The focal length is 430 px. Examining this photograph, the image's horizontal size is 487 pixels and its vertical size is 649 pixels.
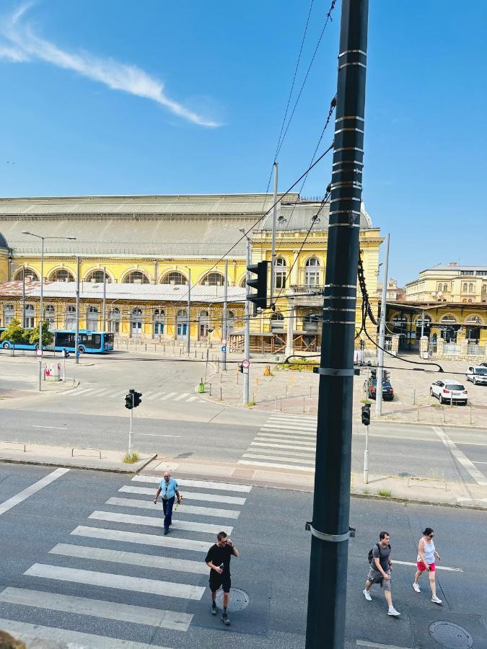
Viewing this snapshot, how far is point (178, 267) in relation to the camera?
2795 inches

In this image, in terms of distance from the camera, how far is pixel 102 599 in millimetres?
7922

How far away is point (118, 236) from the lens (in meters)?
77.1

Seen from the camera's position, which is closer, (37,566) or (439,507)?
(37,566)

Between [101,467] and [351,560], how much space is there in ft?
29.1

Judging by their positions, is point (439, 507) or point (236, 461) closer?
point (439, 507)

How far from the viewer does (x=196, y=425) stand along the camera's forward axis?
21.3 meters

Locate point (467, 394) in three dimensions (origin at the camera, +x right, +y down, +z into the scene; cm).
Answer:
(1655, 519, 3161)

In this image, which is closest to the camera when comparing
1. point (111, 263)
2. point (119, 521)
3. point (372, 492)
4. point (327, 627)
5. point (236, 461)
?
point (327, 627)

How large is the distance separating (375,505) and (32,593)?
8998 mm

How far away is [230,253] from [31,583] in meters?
64.6

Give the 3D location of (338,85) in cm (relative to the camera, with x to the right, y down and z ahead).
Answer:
(93, -233, 418)

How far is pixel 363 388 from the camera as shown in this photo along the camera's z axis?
3184 cm

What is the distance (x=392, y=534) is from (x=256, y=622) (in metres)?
4.79

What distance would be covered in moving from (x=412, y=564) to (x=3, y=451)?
14385 mm

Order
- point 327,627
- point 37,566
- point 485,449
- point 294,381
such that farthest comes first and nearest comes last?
point 294,381
point 485,449
point 37,566
point 327,627

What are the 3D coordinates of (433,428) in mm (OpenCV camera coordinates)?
(9994, 5470, 22484)

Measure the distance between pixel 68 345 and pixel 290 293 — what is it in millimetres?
28561

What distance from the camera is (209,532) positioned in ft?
34.6

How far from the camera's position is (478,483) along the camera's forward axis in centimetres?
1445

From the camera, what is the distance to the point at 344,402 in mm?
4098

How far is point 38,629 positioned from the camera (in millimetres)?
7094

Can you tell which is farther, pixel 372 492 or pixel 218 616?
pixel 372 492
